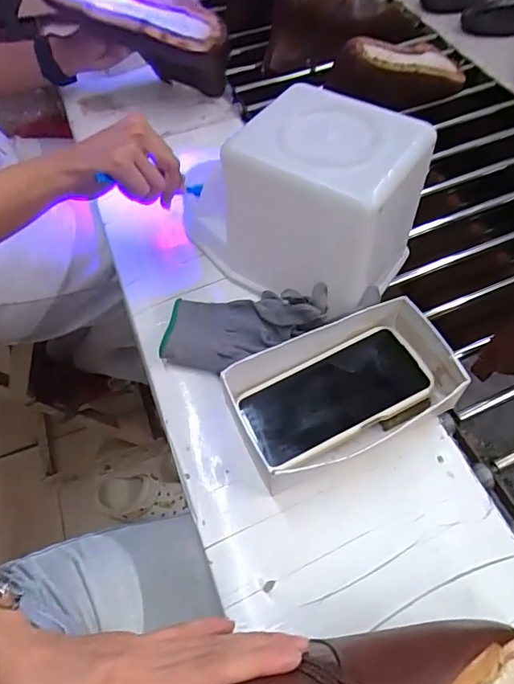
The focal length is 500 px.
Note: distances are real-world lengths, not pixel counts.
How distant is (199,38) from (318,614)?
67.4cm

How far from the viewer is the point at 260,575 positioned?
38.3 cm

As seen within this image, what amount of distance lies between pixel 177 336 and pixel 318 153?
0.212 m

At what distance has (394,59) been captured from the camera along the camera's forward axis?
70.4 centimetres

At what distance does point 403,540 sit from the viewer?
0.394m

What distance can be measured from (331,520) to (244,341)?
0.180m

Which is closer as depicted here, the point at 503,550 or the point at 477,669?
the point at 477,669

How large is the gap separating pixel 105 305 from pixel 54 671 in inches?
21.61

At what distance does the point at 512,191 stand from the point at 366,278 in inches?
14.83

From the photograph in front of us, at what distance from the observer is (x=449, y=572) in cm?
38.1

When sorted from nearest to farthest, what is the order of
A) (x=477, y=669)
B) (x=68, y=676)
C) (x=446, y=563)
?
1. (x=68, y=676)
2. (x=477, y=669)
3. (x=446, y=563)

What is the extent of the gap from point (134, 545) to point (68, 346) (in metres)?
0.574

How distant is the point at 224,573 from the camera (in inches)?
15.13

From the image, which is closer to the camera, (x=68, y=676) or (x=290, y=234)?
(x=68, y=676)

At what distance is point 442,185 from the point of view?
0.688m

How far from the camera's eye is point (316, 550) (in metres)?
0.392

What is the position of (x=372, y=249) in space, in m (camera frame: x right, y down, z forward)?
(0.098, -0.079, 0.424)

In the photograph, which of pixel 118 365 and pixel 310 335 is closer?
pixel 310 335

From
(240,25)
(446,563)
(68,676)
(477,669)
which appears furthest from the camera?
(240,25)

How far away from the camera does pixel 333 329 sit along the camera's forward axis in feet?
1.469

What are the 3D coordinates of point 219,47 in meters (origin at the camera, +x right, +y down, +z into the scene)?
(-0.049, -0.386, 0.653)

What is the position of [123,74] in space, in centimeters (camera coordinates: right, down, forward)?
(-21.2, -42.6, 79.4)

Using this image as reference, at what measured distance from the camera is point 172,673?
9.33 inches
